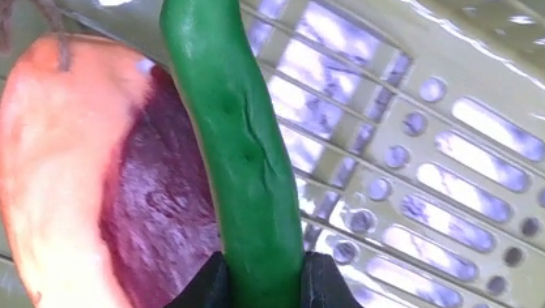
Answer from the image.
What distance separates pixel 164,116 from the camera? 18.0 centimetres
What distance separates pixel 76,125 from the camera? 17.5 centimetres
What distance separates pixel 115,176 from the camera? 17.6 centimetres
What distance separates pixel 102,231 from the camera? 17.5 centimetres
